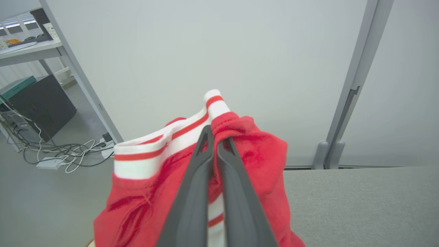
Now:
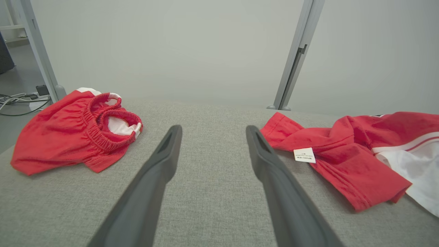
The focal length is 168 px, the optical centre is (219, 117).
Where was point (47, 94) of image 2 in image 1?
[111, 139]
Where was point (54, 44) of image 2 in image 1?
[119, 118]
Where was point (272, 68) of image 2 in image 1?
[322, 111]
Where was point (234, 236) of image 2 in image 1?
out of view
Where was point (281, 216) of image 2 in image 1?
on the gripper
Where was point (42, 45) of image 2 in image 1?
[109, 119]
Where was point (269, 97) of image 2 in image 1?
[321, 133]
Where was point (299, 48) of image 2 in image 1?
[351, 90]
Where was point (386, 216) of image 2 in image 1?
out of view
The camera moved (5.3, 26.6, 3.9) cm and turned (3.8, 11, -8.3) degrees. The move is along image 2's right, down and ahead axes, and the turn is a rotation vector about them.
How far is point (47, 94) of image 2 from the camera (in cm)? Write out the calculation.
Same point in image 1: (111, 139)
Lens distortion: too large to triangulate
Estimated depth ≈ 105.3 cm
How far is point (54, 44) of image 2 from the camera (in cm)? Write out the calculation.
Same point in image 1: (119, 118)
Lens distortion: too large to triangulate
Estimated depth ≈ 63.4 cm
